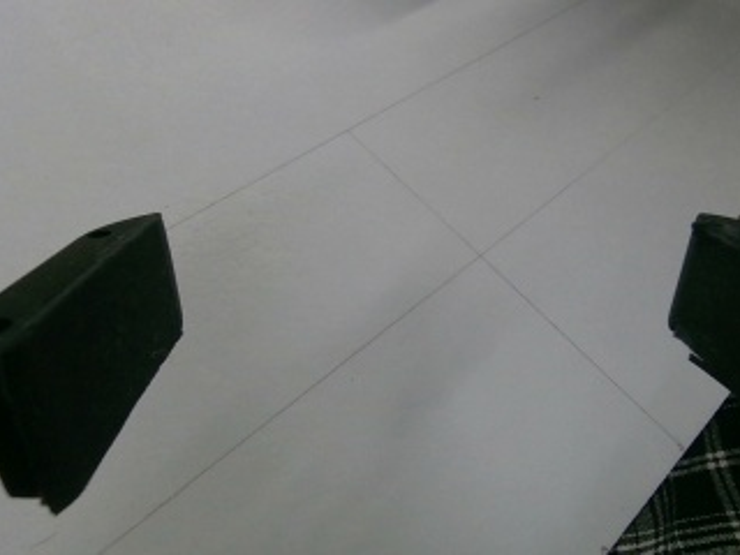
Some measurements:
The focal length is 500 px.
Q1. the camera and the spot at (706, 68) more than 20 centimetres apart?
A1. Yes.

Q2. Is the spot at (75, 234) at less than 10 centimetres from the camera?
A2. No.

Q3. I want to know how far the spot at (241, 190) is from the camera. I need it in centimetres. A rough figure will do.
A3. 23 centimetres.

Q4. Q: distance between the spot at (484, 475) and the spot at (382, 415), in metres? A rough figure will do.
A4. 0.04 metres.

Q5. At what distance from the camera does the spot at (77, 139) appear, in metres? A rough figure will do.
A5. 0.24 metres.

